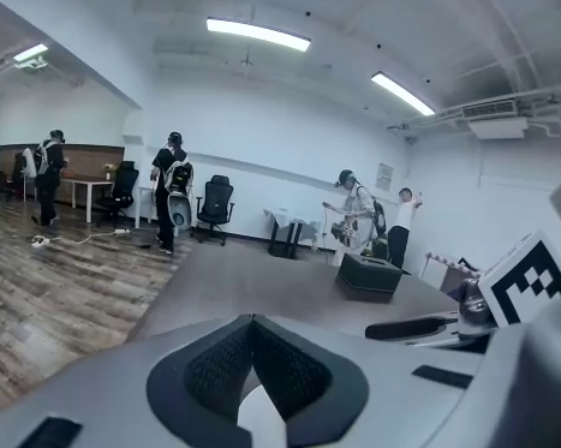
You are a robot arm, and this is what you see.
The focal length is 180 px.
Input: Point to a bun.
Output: I don't see a bun.
